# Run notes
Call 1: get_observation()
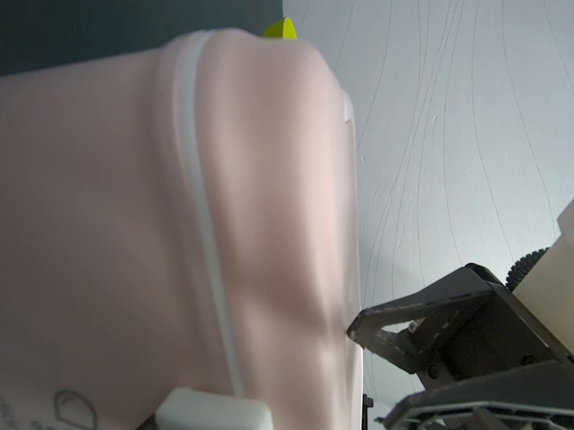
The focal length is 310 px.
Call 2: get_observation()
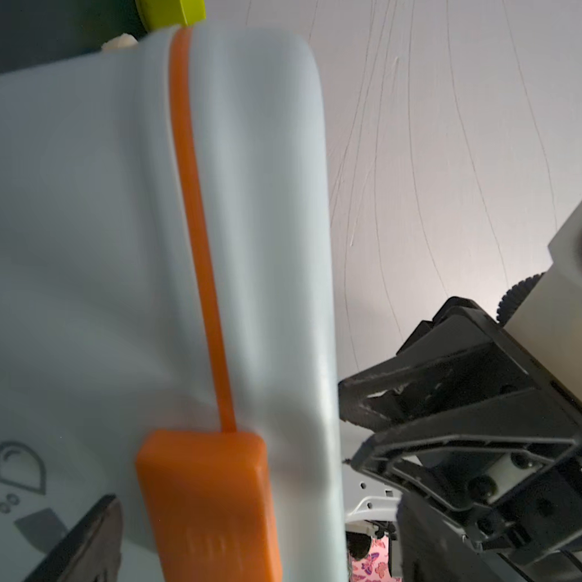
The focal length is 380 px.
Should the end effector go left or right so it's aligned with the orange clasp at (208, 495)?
left
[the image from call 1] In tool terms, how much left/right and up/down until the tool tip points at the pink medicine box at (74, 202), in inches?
left 2.4 inches, up 2.6 inches
